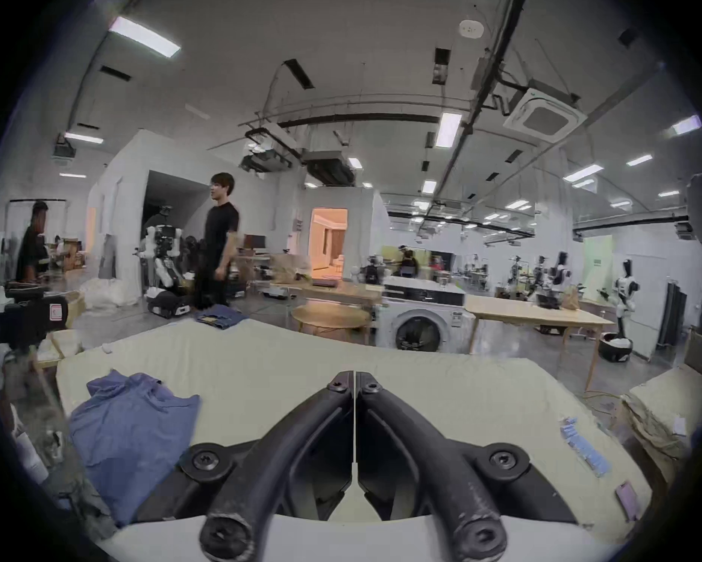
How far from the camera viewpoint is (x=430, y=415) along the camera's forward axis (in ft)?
1.780

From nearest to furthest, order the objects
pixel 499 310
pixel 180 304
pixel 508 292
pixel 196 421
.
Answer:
pixel 196 421 < pixel 499 310 < pixel 180 304 < pixel 508 292

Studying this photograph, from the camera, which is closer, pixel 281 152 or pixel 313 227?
pixel 281 152

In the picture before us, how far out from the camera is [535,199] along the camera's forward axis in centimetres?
494.3

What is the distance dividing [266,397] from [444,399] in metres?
0.586

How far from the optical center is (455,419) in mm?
513

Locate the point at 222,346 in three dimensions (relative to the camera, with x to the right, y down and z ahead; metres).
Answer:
(-0.573, 0.290, 0.812)

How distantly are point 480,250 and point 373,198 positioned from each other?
4.317 meters

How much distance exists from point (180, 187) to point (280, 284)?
453.7cm

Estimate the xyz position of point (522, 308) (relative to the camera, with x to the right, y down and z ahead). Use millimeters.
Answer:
(1446, 236, 1418)

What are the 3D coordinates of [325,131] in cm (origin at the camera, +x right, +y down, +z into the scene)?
(-84.3, -489.4, 590.1)

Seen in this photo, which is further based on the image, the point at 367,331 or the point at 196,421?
the point at 367,331

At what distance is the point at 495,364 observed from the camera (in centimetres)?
84.7

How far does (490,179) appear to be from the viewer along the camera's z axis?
22.788 ft

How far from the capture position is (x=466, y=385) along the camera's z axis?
0.694 metres

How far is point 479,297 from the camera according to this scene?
175.7cm

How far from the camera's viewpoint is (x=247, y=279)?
4509mm

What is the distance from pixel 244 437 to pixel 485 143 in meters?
8.127

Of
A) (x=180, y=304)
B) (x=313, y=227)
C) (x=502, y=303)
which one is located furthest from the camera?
(x=313, y=227)

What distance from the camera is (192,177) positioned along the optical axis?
3403mm

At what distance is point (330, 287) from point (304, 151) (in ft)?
17.762

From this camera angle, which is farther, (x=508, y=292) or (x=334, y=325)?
(x=508, y=292)

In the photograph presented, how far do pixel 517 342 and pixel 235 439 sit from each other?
3.780 m
